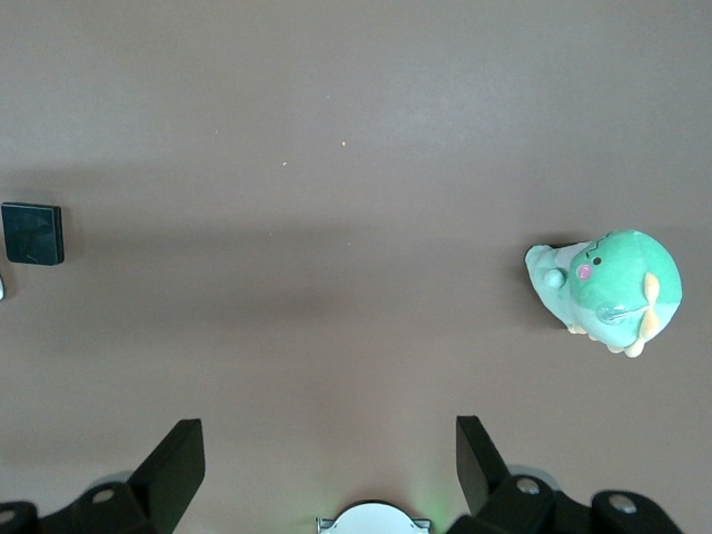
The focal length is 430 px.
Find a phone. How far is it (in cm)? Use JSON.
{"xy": [32, 234], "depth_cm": 59.6}
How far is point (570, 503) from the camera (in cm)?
10.6
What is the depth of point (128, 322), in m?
0.641
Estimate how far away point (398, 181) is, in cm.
57.5
